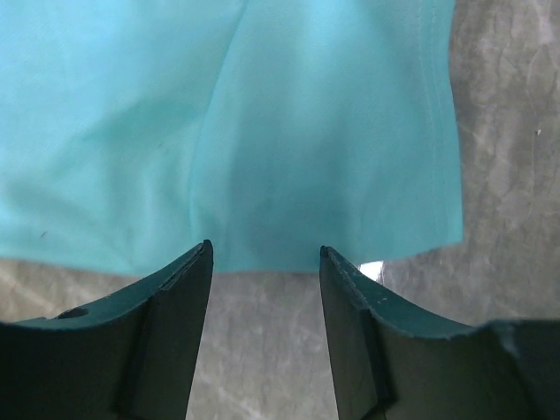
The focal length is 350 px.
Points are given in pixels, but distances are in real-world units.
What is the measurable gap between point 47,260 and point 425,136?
213mm

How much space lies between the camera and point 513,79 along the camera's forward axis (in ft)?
0.504

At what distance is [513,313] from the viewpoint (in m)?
0.178

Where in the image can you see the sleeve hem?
(447, 154)

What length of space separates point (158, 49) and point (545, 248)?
0.693ft

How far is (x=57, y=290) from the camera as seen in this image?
7.87 inches

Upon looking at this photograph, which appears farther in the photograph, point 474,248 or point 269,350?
point 269,350

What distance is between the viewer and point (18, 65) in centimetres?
17.2

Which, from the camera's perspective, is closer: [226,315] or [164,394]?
[164,394]

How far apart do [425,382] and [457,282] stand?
145mm

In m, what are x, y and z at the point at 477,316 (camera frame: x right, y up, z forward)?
(0.104, -0.056, 0.180)

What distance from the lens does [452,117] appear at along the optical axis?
15.9 cm

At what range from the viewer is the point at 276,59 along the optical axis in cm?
15.5

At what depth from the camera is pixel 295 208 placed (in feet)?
0.562

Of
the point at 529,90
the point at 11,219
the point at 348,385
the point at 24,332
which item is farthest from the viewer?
the point at 11,219

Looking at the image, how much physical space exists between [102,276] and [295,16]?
0.169 m

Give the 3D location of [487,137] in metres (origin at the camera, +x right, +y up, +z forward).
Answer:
(0.096, 0.034, 0.160)

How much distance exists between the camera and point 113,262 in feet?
0.620
